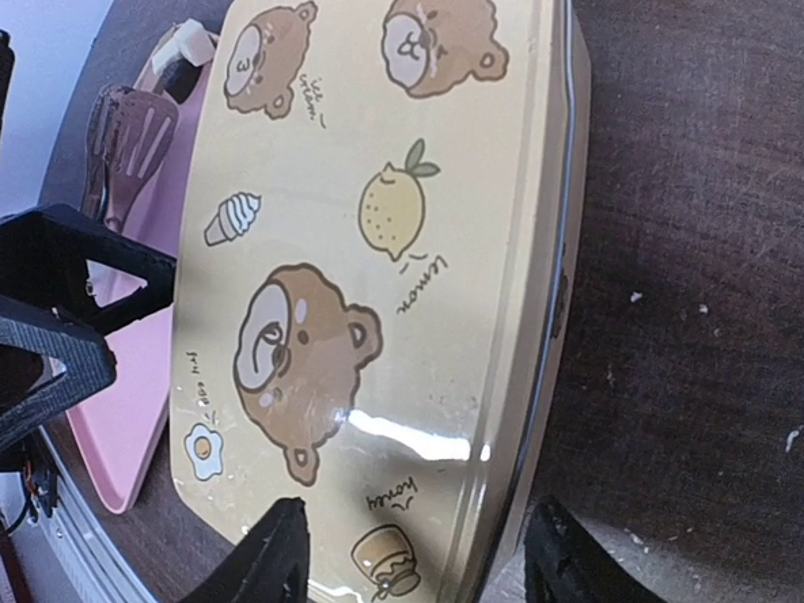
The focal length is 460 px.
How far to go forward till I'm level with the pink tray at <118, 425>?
Something like 0.134 metres.

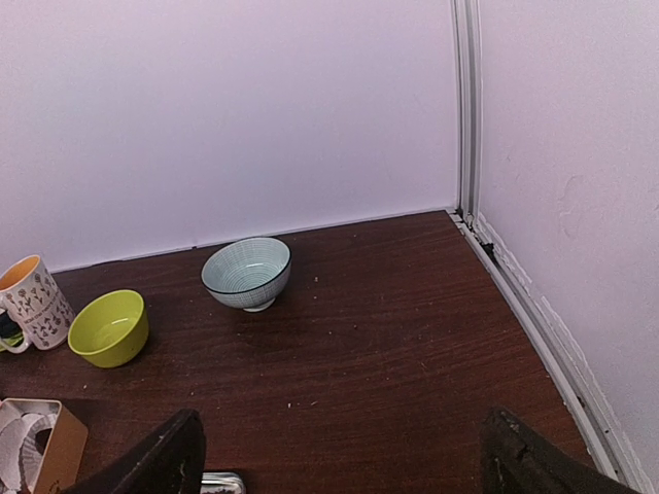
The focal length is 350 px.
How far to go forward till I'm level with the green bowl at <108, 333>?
Something like 0.246 metres.

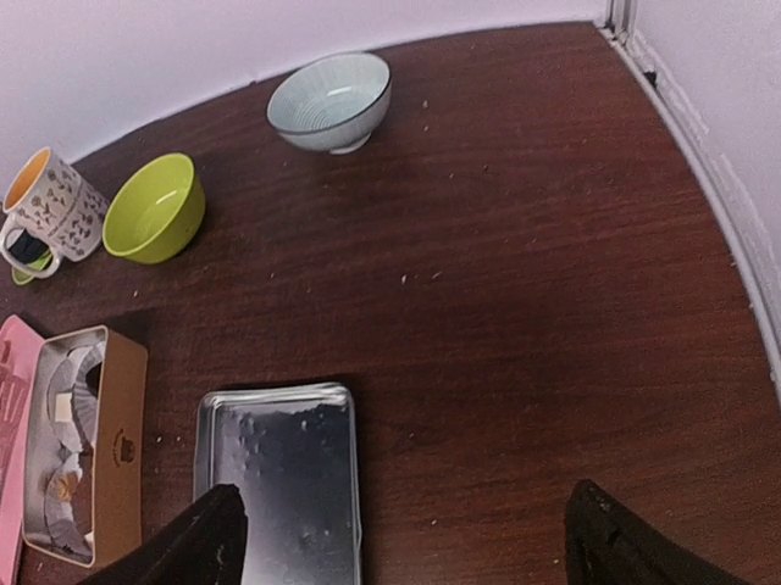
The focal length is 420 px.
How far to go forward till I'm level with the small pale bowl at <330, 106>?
Something like 0.335 metres.

